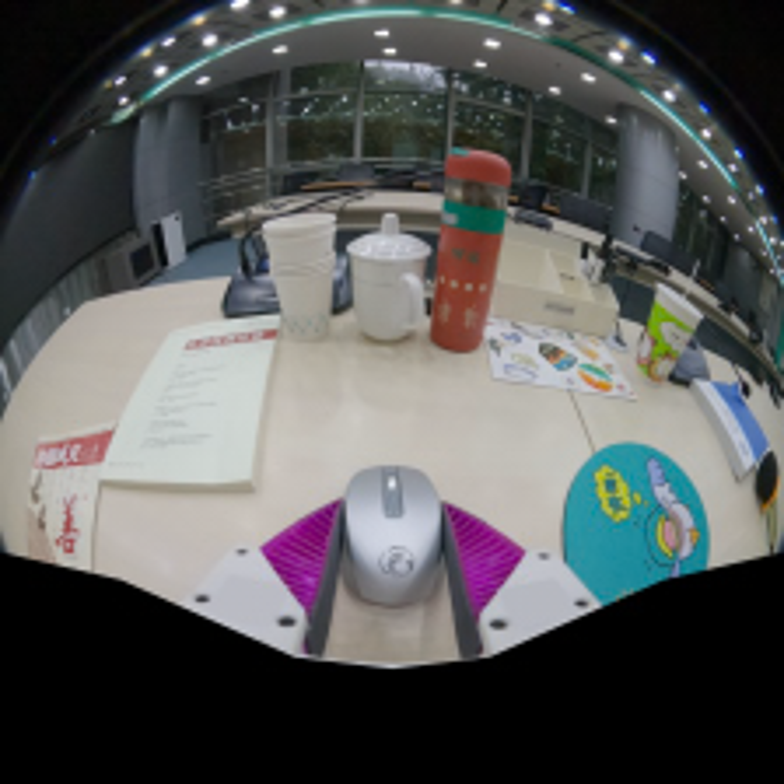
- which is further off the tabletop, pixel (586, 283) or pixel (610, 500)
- Pixel (586, 283)
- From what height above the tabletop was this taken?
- About 19.9 cm
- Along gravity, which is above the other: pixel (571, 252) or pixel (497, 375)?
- Pixel (571, 252)
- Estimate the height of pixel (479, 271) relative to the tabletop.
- About 10.1 cm
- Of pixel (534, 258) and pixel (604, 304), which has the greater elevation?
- Pixel (534, 258)
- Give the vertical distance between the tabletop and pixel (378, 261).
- About 10.4 cm
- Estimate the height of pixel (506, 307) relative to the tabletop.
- About 1.9 cm
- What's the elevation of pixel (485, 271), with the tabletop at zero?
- About 10.2 cm
